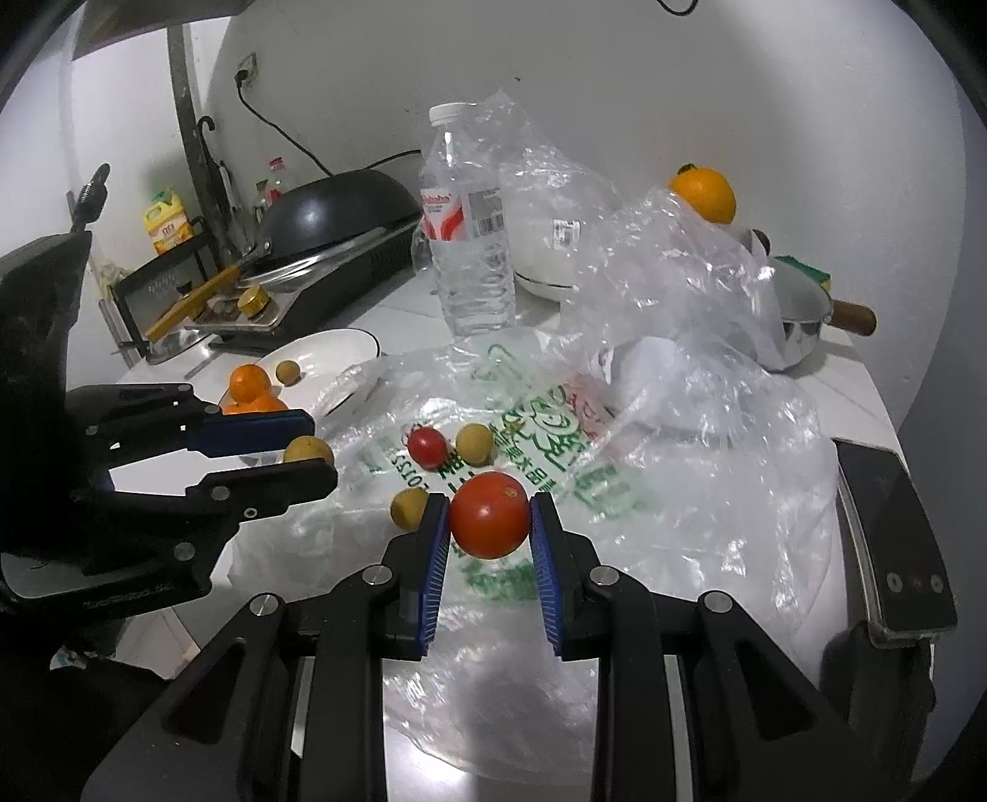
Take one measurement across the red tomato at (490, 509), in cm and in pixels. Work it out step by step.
True span ≈ 2.7 cm
Opposite edges: (490, 471), (490, 558)
Apparent span = 558 - 471 = 87 px
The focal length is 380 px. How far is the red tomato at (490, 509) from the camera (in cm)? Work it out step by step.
Distance from the camera = focal length · true span / apparent span = 380 · 2.7 / 87 = 11.8 cm
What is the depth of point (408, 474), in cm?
24.8
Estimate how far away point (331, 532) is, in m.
0.213
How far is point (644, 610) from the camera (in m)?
0.065
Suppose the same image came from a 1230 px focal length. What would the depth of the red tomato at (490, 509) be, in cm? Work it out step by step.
Distance from the camera = focal length · true span / apparent span = 1230 · 2.7 / 87 = 38.2 cm
